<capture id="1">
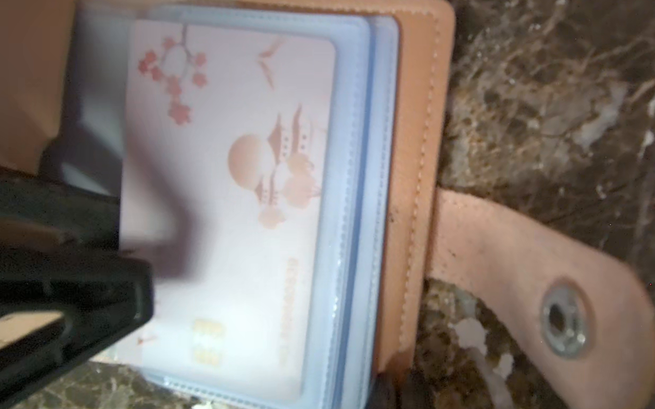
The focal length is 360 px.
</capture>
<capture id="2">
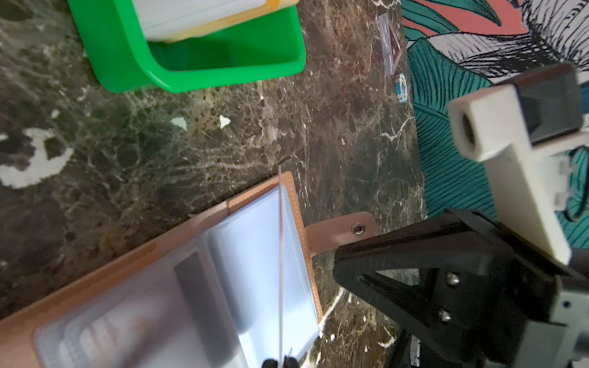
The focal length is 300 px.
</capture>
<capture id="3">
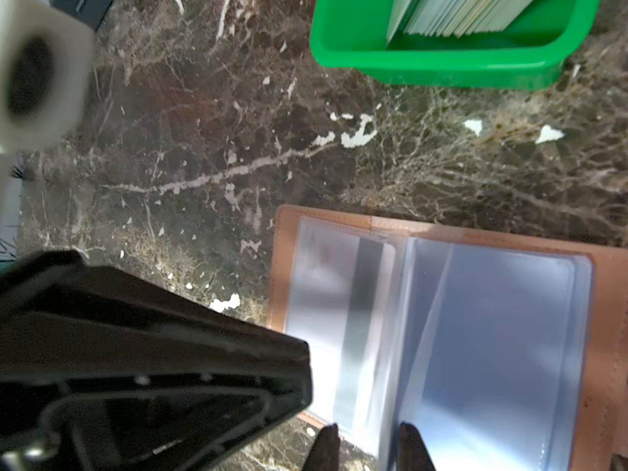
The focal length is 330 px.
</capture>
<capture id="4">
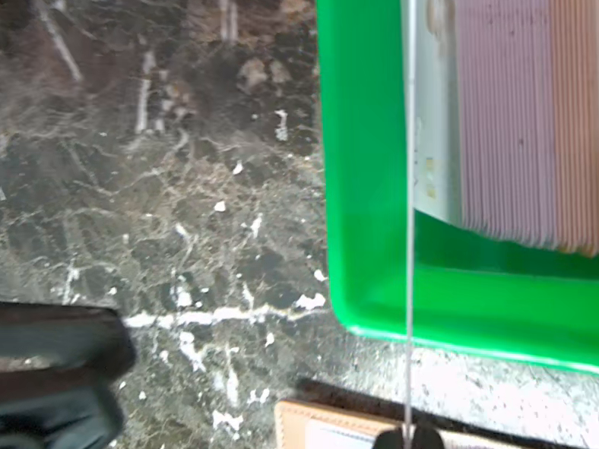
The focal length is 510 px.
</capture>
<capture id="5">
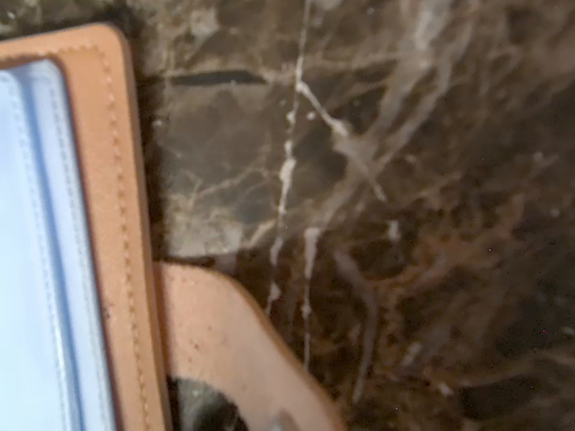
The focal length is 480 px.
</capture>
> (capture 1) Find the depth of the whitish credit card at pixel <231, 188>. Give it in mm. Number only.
95
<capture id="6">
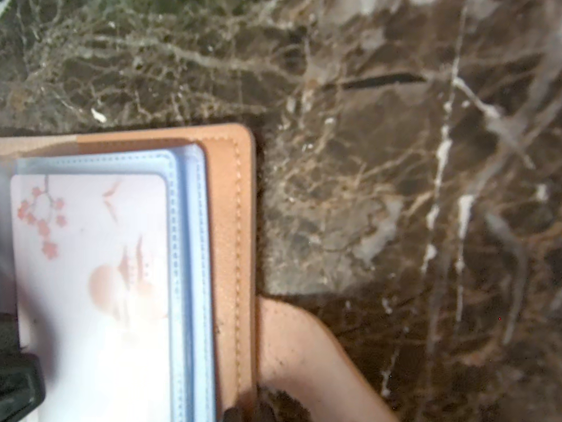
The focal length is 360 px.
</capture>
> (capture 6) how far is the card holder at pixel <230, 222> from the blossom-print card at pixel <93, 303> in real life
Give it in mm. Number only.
46
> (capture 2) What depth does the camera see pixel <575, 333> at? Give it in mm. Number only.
132
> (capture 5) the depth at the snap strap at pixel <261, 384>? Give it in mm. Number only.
87
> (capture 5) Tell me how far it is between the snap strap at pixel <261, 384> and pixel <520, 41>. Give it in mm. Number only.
64
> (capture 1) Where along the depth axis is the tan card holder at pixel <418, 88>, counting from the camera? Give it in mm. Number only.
81
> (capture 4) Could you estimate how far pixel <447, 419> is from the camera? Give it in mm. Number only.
188
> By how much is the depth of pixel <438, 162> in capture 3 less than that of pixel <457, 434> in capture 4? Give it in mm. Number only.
44
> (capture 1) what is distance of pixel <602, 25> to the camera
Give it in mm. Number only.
68
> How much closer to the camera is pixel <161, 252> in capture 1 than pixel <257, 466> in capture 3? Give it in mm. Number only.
99
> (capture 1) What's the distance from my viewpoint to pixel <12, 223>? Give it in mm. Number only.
102
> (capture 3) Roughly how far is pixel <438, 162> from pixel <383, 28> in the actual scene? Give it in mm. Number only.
60
